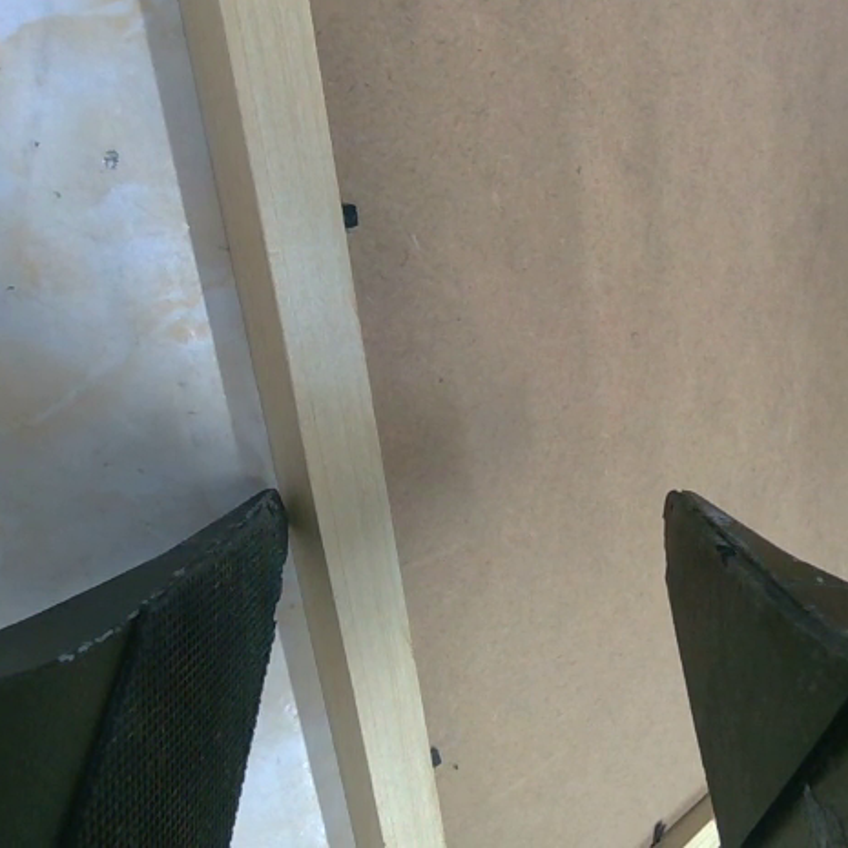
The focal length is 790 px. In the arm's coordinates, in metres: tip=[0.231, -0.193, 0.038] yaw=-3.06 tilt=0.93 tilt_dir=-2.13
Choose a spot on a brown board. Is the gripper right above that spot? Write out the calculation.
Brown board: pixel (657, 155)
Where the gripper would land: (410, 489)
Gap right in the image ≈ 0.073 m
Gap up in the image ≈ 0.074 m
Image right, in the arm's axes = (cos(yaw), sin(yaw)) = (cos(-3.06), sin(-3.06)) = (-0.997, -0.082)
Image up, in the arm's axes = (-sin(yaw), cos(yaw)) = (0.082, -0.997)
Move = gap right × image right + gap up × image up = 0.073 × (-0.997, -0.082) + 0.074 × (0.082, -0.997) = (-0.067, -0.080) m
New position = tip + move = (0.231, -0.193) + (-0.067, -0.080) = (0.164, -0.273) m
Distance to move = √((-0.067)² + (-0.080)²) = 0.104 m
Lined up (within 0.02 m)? 0.104 ≥ 0.02, so no
